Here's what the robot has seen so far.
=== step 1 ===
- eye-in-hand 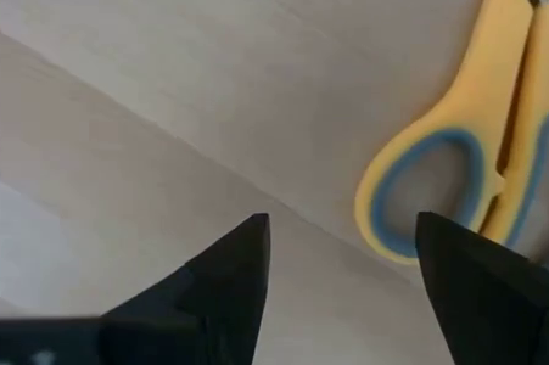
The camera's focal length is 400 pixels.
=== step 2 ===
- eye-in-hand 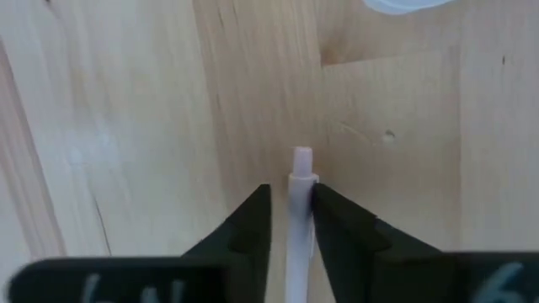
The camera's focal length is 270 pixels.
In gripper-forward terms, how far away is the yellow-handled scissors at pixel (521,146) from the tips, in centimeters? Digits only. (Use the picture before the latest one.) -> 1.4
